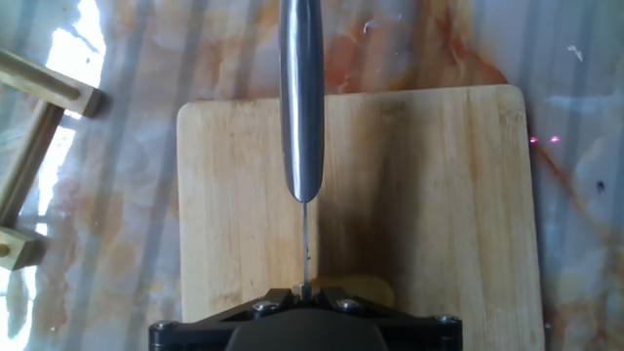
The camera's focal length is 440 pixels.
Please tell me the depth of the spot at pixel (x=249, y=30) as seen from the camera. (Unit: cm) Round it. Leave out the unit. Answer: 31
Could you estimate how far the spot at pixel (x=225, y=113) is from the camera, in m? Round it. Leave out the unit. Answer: 0.29
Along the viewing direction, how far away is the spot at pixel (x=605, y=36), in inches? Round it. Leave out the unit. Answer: 13
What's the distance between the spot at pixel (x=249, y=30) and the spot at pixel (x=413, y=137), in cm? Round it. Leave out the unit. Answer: 14
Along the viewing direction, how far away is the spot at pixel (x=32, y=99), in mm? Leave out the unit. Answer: 308
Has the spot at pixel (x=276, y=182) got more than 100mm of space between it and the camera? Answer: Yep
